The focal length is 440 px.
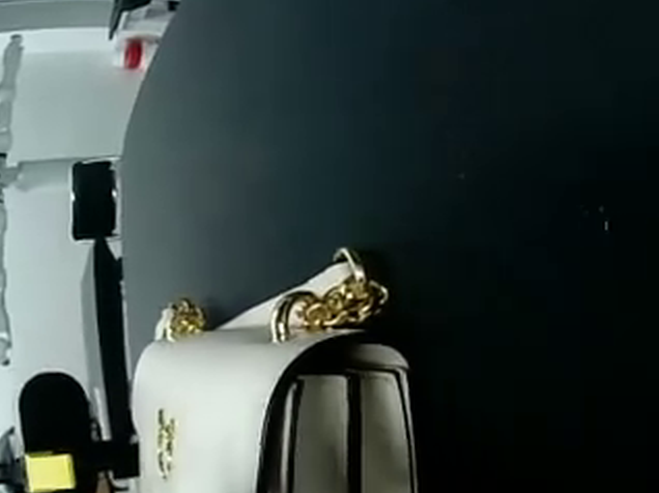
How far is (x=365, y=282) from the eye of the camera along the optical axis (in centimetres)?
13.9

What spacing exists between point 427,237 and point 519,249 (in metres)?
0.033

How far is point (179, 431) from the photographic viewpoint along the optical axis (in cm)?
14.2

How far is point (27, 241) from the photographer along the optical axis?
234.6 centimetres

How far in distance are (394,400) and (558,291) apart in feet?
0.176

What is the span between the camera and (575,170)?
0.092 metres

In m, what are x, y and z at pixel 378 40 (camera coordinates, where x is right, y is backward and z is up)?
(0.020, -0.150, 0.078)

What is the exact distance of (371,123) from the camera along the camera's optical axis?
154mm

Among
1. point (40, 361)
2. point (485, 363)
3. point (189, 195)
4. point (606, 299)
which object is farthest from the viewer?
point (40, 361)

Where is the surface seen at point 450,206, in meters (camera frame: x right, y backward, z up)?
(0.035, -0.124, 0.013)

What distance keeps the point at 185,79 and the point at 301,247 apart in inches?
9.80

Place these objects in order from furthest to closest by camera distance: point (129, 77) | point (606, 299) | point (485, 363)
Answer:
point (129, 77) → point (485, 363) → point (606, 299)

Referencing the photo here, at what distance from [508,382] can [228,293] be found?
7.59 inches

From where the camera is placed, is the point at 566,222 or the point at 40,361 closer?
the point at 566,222

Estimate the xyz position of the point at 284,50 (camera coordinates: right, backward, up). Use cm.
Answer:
(-1.9, -20.7, 10.1)

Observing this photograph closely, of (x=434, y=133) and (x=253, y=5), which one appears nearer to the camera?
(x=434, y=133)

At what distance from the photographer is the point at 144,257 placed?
1.628 feet

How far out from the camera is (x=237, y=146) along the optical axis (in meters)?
0.253

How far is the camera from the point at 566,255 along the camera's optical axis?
0.093 meters

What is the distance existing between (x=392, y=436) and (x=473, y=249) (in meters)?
0.056

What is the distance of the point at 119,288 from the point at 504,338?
133.2 cm

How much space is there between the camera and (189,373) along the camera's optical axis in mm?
146

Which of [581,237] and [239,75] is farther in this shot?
[239,75]
